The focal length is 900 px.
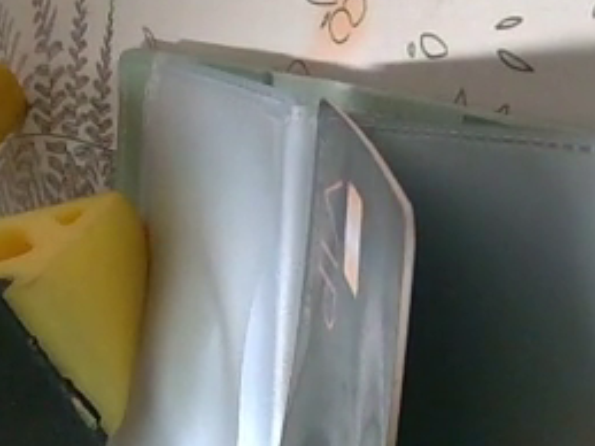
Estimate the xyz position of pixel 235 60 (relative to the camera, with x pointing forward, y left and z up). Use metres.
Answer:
(0.152, 0.010, 0.027)

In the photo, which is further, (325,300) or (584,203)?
(325,300)

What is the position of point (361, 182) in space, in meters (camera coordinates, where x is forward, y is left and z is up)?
(0.098, -0.007, 0.004)

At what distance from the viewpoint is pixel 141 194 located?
0.17 metres

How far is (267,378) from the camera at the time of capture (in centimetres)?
13.7

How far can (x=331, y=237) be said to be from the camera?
4.32 inches

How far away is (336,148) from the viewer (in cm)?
10.9

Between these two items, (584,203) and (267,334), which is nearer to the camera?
(584,203)

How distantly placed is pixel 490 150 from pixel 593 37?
0.02m

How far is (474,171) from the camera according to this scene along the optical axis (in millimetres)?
92

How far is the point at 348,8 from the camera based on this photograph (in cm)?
12.5

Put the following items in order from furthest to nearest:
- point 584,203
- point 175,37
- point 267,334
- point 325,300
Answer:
point 175,37 > point 267,334 > point 325,300 > point 584,203

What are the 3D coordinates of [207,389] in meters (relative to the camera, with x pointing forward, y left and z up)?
(0.152, 0.015, -0.028)

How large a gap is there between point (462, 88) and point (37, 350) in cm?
7.9

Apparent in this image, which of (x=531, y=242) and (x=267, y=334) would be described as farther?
(x=267, y=334)

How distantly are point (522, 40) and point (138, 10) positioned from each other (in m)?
0.11

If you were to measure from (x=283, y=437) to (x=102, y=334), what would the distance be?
0.136 ft

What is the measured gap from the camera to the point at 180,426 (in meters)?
0.16

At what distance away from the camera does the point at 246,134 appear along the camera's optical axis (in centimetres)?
14.1

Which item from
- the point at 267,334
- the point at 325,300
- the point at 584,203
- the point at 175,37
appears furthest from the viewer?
the point at 175,37

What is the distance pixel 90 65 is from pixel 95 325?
0.08 m

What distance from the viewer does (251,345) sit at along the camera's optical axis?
141 mm
